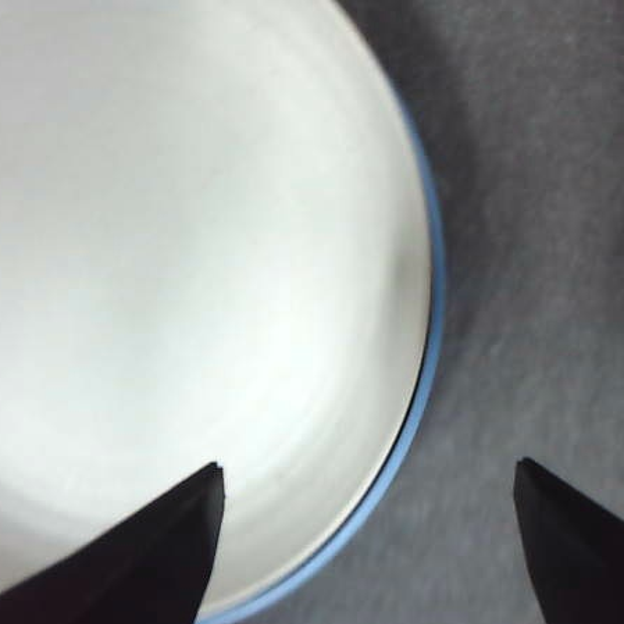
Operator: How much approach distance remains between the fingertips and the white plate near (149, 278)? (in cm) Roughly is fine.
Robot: 9 cm in the pointing direction.
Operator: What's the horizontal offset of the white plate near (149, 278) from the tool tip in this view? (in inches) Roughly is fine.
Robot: Should be 3 in to the left.
